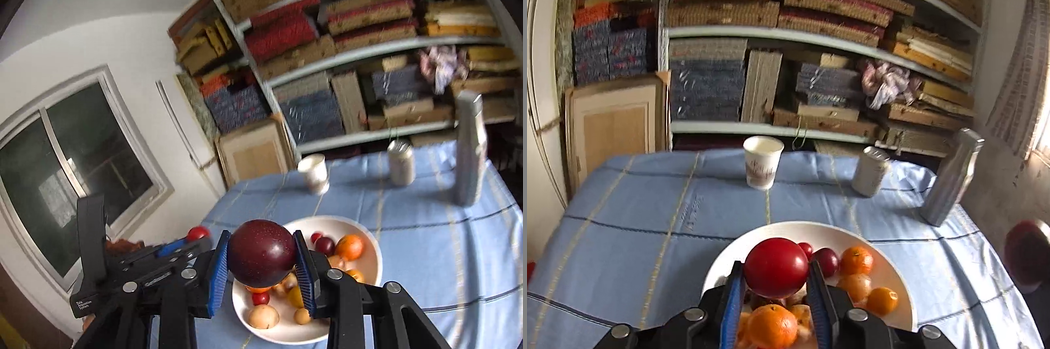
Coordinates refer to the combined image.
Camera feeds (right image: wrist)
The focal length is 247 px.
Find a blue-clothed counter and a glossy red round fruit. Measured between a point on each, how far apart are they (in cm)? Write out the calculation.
Blue-clothed counter: at (618, 225), depth ≈ 35.1 cm
Glossy red round fruit: at (777, 272), depth ≈ 11.1 cm
Offset in the image plane ≈ 26.1 cm
Depth offset = 35.1 - 11.1 = 24.0 cm
Distance = √(offset in the image plane² + depth offset²) = √(26.1² + 24.0²) = 35.5 cm
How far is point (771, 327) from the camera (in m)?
0.196
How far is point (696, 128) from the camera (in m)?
1.236
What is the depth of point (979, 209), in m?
1.220
